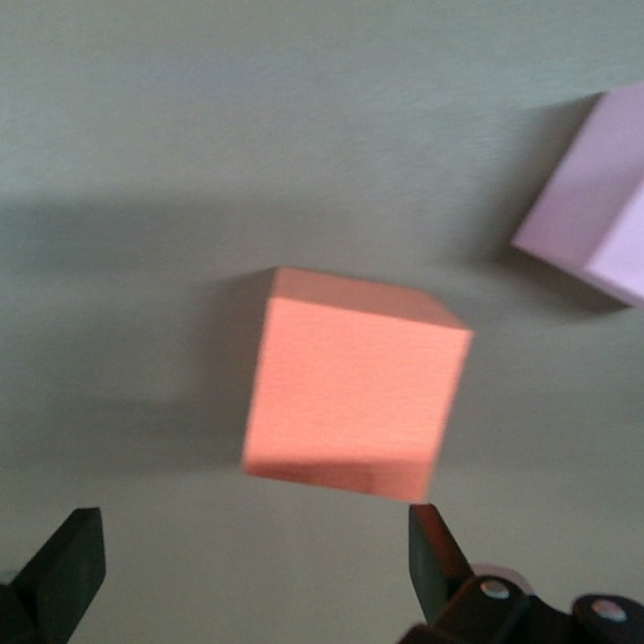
Q1. Would pushing the light pink foam cube at pixel (624, 218) toward the gripper mean moving it leftward in the camera's view?
A1. yes

Q2. In a horizontally flipped copy of this image, which side of the orange block at pixel (361, 358) would the light pink foam cube at pixel (624, 218) be on, left or right?
A2. left

